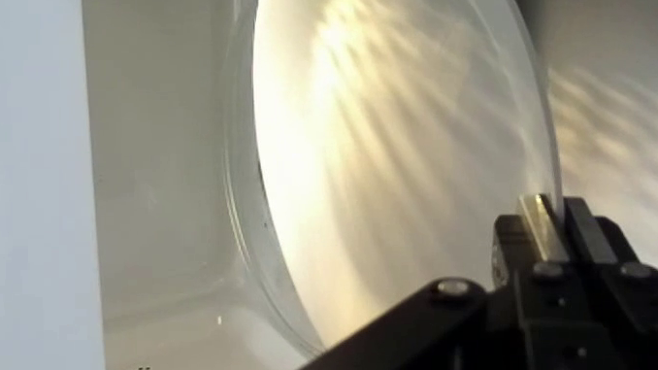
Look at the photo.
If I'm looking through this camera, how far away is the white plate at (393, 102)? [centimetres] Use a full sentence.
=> The camera is separated from the white plate at (393, 102) by 23.2 centimetres.
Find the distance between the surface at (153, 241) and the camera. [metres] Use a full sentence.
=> In camera coordinates, the surface at (153, 241) has a depth of 0.552 metres.
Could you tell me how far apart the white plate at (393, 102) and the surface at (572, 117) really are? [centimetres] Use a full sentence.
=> The real-world distance between the white plate at (393, 102) and the surface at (572, 117) is approximately 13.3 centimetres.
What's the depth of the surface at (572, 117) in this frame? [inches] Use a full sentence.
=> The camera is separated from the surface at (572, 117) by 12.6 inches.
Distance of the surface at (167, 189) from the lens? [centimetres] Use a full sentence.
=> Measured from the camera, the surface at (167, 189) is 55.0 centimetres away.
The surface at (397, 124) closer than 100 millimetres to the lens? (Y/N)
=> N
